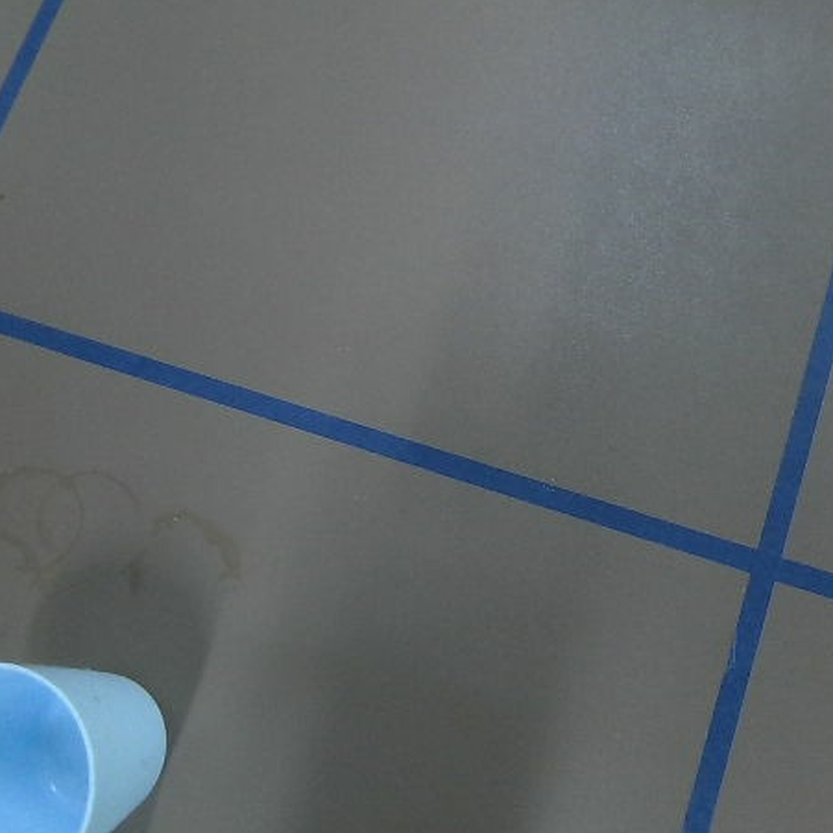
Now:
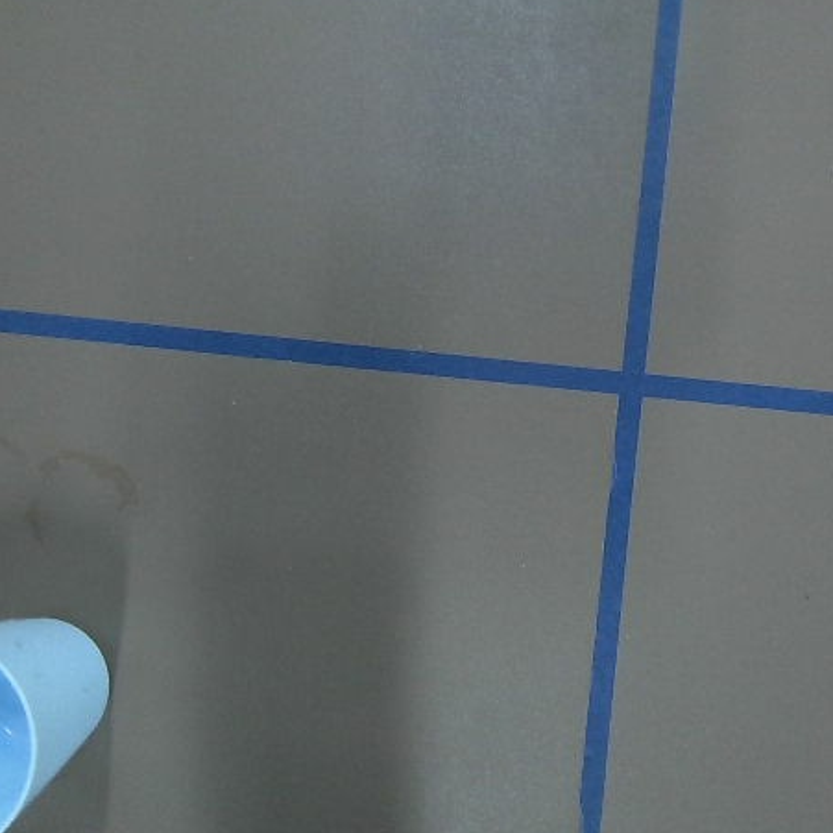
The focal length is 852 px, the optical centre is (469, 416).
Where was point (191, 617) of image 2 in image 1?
[262, 709]
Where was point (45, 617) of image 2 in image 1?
[121, 676]
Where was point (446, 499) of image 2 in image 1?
[548, 644]
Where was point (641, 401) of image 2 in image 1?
[773, 586]
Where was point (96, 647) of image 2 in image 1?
[162, 719]
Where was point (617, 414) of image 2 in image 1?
[745, 594]
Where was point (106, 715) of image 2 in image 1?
[152, 795]
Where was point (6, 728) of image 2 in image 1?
[53, 786]
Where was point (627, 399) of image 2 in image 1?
[758, 580]
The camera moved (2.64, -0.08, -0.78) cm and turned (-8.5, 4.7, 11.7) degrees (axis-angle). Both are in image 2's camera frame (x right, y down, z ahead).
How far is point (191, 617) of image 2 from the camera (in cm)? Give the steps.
Match in image 1: (262, 709)
Lens distortion: small
Without the rotation = (262, 709) rotated by (8.5, -4.7, -11.7) degrees = (248, 620)
Disparity in x = 248 - 191 = 57 px
Pixels from centre = 248 - 469 = -221 px
Depth = (focal length × move right - pixels from centre × move ahead) / disparity = (852 × 2.64 - (-221) × (-0.78)) / 57 = (2249.28 - 172.38) / 57 = 2076.9 / 57 = 36.4 cm
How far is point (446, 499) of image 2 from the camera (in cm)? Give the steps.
Match in image 1: (548, 644)
Lens distortion: small
Without the rotation = (548, 644) rotated by (8.5, -4.7, -11.7) degrees = (508, 500)
Disparity in x = 508 - 446 = 62 px
Pixels from centre = 508 - 469 = 39 px
Depth = (focal length × move right - pixels from centre × move ahead) / disparity = (852 × 2.64 - 39 × (-0.78)) / 62 = (2249.28 - (-30.42)) / 62 = 2279.7 / 62 = 36.8 cm
